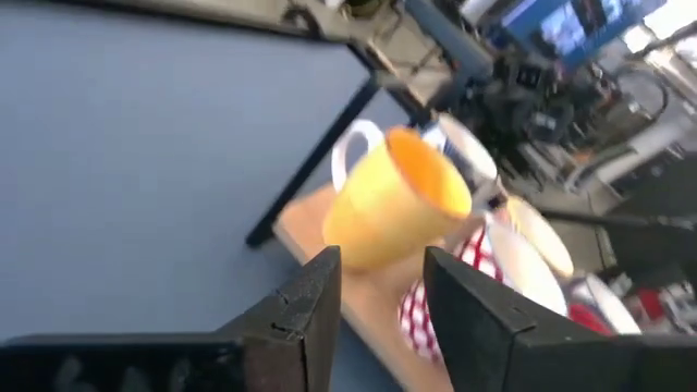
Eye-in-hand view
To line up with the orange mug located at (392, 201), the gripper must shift right.
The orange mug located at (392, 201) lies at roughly twenty-three centimetres from the camera.
